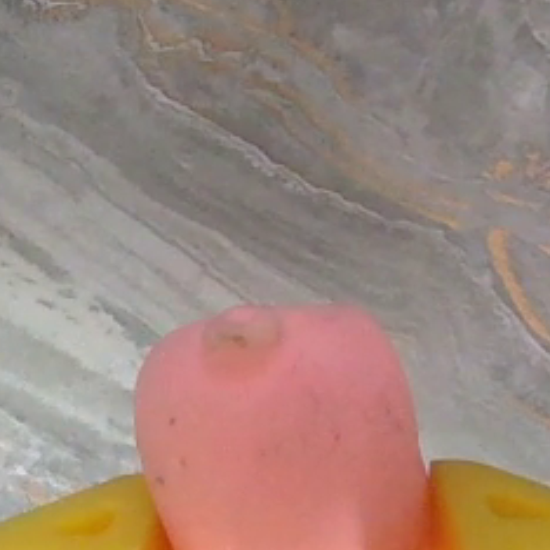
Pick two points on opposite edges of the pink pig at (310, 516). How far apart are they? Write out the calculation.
Real size ~ 2.4 cm
Endpoints: (163, 525), (428, 510)
Apparent size = sqrt((428 - 163)**2 + (525 - 510)**2) = 265 px
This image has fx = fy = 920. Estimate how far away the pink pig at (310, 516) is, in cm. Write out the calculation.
Distance from the camera = focal length * real size / apparent size = 920 * 2.4 / 265 = 8.3 cm
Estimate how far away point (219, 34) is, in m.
0.157
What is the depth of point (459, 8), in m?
0.157
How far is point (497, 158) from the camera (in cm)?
15.9
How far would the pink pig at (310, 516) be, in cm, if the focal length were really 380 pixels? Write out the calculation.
Distance from the camera = focal length * real size / apparent size = 380 * 2.4 / 265 = 3.4 cm
